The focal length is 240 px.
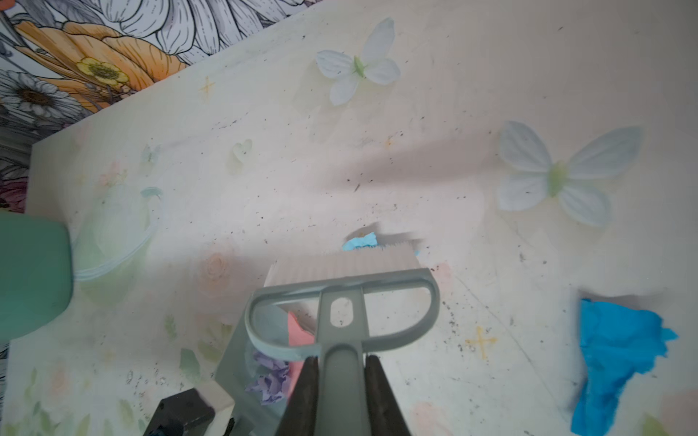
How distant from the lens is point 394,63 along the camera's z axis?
0.942ft

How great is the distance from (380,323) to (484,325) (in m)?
0.097

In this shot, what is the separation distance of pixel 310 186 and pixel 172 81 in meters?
0.335

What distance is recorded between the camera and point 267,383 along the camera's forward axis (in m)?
0.265

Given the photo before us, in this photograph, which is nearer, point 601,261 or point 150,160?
point 601,261

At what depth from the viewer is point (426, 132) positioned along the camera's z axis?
26.4 centimetres

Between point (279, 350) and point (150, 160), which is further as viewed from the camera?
point (150, 160)

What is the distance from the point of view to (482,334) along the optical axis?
225 mm

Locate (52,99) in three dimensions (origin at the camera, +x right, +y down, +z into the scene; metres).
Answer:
(-0.554, -0.237, 0.469)

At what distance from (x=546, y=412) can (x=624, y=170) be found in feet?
0.661

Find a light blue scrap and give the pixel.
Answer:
(361,242)

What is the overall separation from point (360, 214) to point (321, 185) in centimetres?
6.1

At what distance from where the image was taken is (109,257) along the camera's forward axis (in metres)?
0.418

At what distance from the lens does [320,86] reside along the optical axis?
0.318 m

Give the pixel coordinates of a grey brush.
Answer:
(340, 298)

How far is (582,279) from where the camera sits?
0.677ft

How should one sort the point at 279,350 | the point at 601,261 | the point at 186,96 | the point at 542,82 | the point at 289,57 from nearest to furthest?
the point at 279,350 → the point at 601,261 → the point at 542,82 → the point at 289,57 → the point at 186,96

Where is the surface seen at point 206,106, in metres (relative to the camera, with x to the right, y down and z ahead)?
(-0.214, -0.183, 0.385)

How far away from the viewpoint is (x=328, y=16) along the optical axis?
1.075 ft
